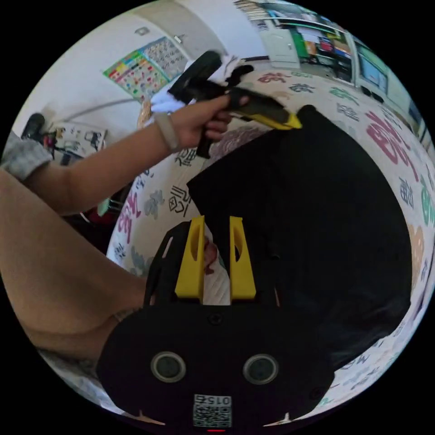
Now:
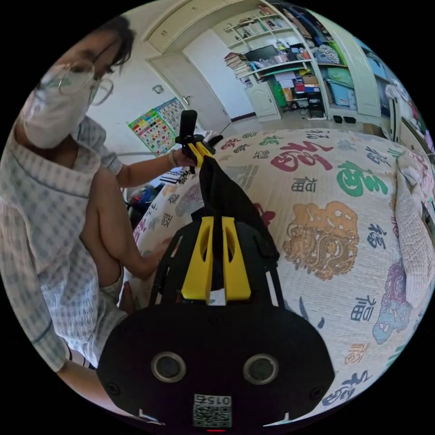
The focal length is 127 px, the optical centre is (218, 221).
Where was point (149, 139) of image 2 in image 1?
[131, 84]
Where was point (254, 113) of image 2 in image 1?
[267, 57]
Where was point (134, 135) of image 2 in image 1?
[111, 82]
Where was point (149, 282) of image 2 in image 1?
hidden
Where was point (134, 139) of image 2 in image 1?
[111, 87]
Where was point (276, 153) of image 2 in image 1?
[365, 120]
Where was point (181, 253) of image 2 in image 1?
on the gripper
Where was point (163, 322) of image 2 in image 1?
on the gripper
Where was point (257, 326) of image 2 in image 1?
on the gripper
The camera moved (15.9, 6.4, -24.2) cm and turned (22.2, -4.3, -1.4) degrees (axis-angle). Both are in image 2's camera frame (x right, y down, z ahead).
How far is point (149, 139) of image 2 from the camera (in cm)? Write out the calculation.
Match in image 1: (131, 84)
Lens distortion: too large to triangulate
Depth ≈ 138.0 cm
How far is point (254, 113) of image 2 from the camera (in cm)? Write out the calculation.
Match in image 1: (267, 57)
Lens distortion: too large to triangulate
Depth ≈ 192.1 cm
